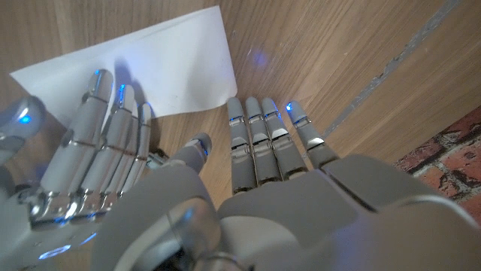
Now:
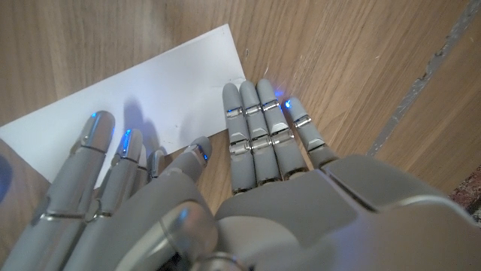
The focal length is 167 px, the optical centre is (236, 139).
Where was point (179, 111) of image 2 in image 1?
[172, 77]
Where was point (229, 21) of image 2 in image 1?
[220, 3]
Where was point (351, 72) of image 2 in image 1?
[321, 63]
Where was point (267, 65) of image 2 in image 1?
[251, 48]
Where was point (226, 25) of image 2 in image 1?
[217, 6]
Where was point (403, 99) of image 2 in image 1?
[360, 92]
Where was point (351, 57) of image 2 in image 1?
[323, 51]
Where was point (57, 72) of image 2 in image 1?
[62, 27]
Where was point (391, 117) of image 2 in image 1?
[349, 104]
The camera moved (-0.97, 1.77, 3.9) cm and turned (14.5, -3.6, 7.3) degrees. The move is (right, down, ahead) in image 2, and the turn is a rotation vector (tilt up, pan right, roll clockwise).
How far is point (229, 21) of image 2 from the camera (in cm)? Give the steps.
Same point in image 1: (220, 3)
Lens distortion: small, but non-square pixels can throw off triangulation
Depth by eye ≈ 13.0 cm
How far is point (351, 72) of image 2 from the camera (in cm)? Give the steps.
Same point in image 1: (321, 63)
Lens distortion: small, but non-square pixels can throw off triangulation
Depth by eye ≈ 16.5 cm
